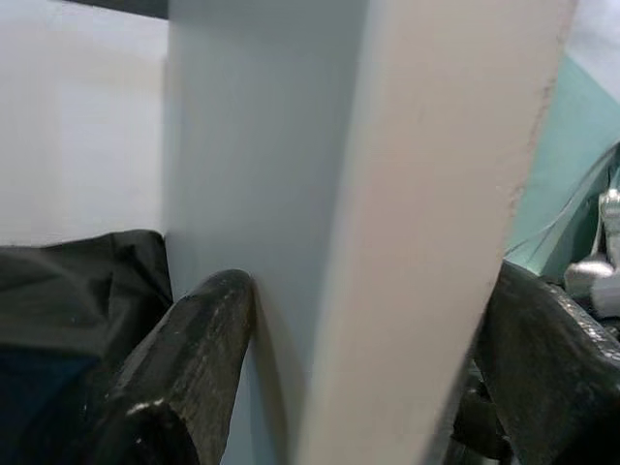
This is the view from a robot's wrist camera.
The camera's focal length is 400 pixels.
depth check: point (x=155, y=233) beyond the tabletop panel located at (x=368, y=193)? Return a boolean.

true

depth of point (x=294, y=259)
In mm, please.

~81 mm

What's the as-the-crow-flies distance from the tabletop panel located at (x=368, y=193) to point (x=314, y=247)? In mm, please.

~15 mm

